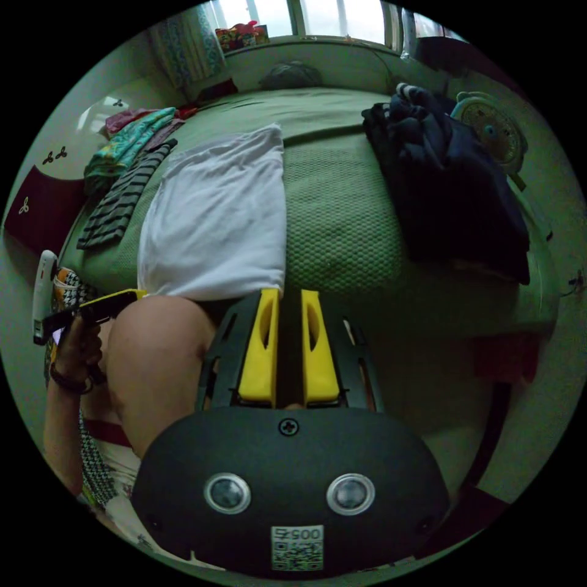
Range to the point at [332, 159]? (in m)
0.237m.
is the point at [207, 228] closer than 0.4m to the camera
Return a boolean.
True
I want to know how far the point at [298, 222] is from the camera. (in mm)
200mm.
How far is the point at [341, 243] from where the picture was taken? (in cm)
18.8cm.
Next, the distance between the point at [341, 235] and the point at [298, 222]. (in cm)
5.6cm.
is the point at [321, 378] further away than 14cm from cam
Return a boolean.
False
